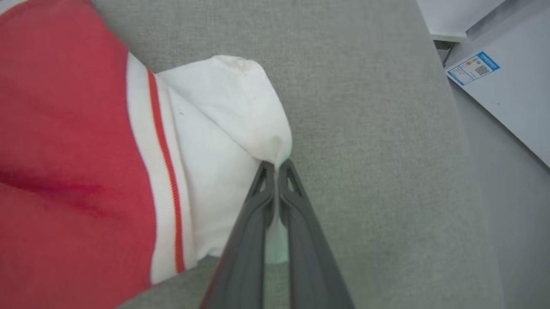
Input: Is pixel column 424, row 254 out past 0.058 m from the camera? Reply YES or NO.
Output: YES.
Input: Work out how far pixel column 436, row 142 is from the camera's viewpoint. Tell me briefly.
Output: 0.174 m.
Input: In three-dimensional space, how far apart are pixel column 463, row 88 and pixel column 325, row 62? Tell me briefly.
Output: About 0.797 m apart.
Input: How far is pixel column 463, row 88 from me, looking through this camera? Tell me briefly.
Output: Roughly 0.680 m from the viewpoint.
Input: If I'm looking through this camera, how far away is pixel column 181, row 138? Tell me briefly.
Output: It's about 0.119 m away.
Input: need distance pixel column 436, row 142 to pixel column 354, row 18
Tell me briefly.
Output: Around 0.132 m.
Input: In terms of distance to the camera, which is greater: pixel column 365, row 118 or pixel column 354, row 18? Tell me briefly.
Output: Pixel column 354, row 18 is deeper.
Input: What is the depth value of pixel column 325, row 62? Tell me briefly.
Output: Around 0.168 m.
